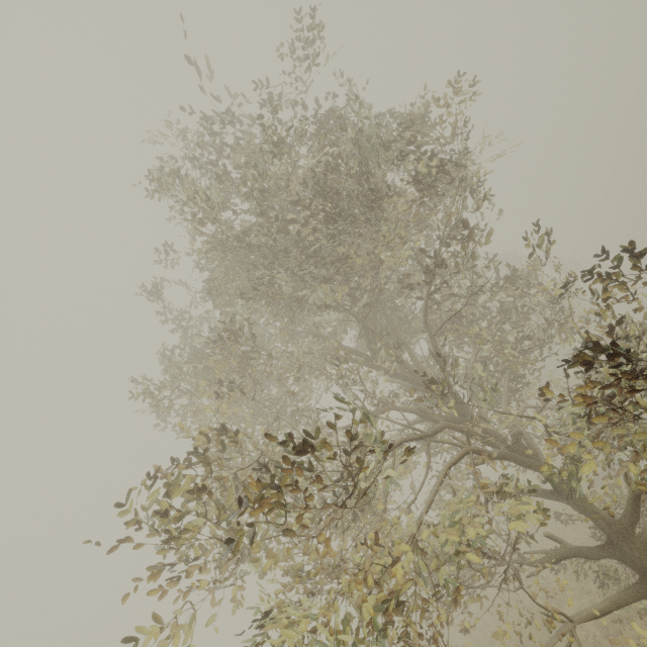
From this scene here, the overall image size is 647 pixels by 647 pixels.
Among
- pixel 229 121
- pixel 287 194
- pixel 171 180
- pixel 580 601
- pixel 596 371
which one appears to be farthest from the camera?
pixel 580 601

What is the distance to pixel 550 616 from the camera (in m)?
5.05

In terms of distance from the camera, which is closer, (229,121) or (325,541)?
(325,541)

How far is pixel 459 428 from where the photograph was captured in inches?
249

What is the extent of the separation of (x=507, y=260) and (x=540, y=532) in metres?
21.9

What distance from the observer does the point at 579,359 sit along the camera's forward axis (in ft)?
10.3

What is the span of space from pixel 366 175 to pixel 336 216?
86 cm

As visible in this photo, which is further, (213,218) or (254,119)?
(254,119)

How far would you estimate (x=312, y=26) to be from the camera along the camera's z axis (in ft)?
19.6

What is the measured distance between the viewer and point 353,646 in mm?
2799

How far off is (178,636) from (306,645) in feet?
4.46

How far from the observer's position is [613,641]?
4363 millimetres

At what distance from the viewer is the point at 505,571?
4.66 meters

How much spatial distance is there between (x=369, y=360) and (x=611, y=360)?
549 centimetres

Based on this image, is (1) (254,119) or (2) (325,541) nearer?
(2) (325,541)

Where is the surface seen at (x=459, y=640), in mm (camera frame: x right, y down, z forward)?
(6400, 14917, 15227)

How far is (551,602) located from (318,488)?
15.6 m

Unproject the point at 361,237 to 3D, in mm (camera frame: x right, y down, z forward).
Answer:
(735, -1676, 6273)

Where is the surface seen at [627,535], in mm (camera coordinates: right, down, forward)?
(5117, 3568, 5449)

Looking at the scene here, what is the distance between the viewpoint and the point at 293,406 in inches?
347

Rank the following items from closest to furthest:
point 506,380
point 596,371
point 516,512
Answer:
point 516,512 → point 596,371 → point 506,380

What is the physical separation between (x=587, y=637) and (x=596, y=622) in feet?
1.87
